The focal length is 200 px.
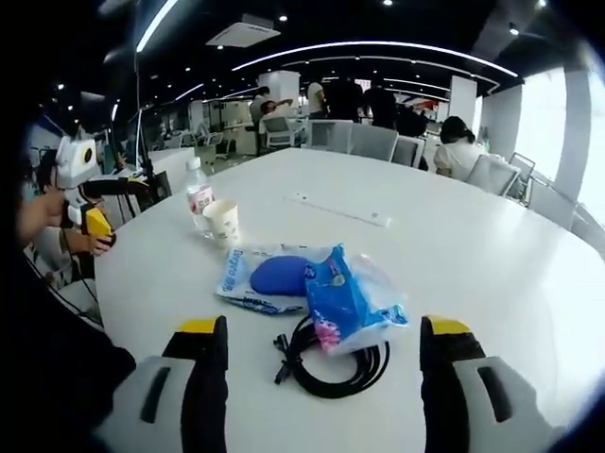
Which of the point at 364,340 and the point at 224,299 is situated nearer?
the point at 364,340

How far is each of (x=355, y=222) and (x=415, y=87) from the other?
5579mm

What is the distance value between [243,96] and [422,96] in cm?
487.7

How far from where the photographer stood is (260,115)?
113.00 inches

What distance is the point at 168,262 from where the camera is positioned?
1.107 feet

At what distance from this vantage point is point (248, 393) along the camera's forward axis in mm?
163

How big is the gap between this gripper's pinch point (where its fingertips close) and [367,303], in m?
0.067

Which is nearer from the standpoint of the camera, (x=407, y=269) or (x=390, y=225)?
(x=407, y=269)

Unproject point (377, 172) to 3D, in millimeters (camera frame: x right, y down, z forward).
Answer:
(257, -251, 810)

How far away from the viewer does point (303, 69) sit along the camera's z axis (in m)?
4.082

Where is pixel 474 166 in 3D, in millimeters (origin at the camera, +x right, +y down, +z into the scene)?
(953, -391, 898)

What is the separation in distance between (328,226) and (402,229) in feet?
0.578

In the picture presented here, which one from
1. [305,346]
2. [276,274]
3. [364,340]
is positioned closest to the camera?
[364,340]

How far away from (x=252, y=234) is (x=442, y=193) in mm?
680

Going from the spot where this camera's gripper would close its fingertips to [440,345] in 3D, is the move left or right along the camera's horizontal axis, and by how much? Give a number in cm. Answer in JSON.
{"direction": "right", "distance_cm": 4.2}

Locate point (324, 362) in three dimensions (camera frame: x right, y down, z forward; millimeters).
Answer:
(8, 162, 204)

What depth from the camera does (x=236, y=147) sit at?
4203 mm

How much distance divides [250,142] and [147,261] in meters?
4.269

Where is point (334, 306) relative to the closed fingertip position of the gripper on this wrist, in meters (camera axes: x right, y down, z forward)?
(0.007, 0.029, 0.083)

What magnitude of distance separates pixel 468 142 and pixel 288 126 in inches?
96.04

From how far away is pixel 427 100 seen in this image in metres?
3.756

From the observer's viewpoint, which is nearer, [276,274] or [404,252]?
[276,274]

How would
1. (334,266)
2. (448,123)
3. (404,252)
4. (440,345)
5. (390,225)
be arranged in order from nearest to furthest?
(440,345) < (334,266) < (404,252) < (390,225) < (448,123)

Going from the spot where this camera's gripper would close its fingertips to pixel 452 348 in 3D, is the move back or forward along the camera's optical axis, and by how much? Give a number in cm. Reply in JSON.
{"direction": "back", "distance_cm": 7.0}

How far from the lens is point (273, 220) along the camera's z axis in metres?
0.474

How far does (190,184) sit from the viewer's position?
34.8 cm

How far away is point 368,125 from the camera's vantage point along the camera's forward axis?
107.0cm
